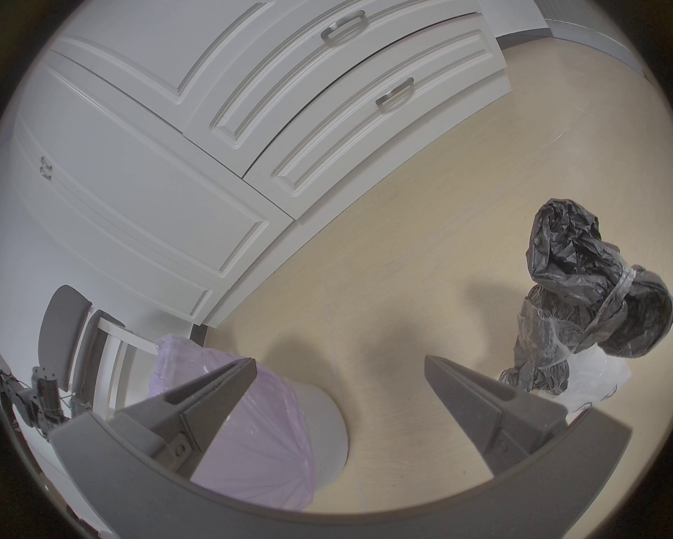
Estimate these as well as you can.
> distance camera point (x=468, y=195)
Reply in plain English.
The depth of point (x=468, y=195) is 26.2 centimetres.
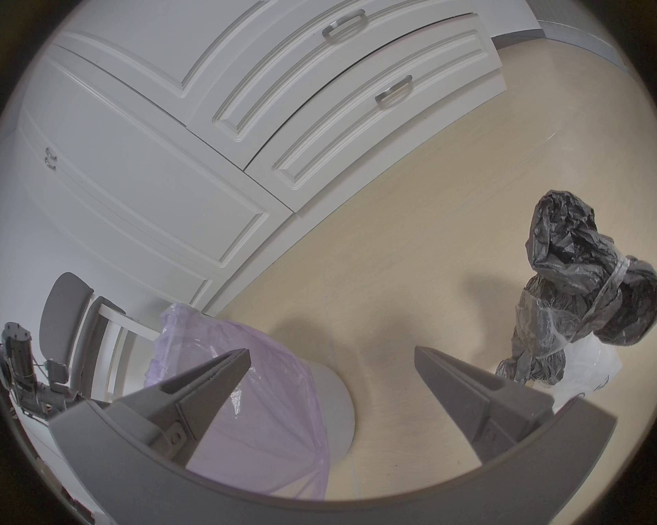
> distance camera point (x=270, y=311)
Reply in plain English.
The depth of point (x=270, y=311) is 49.2 centimetres.
